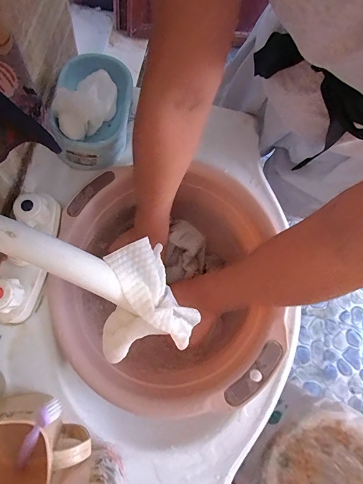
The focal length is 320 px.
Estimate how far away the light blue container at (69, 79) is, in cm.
48.0
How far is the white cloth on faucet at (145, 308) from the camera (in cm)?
21.9
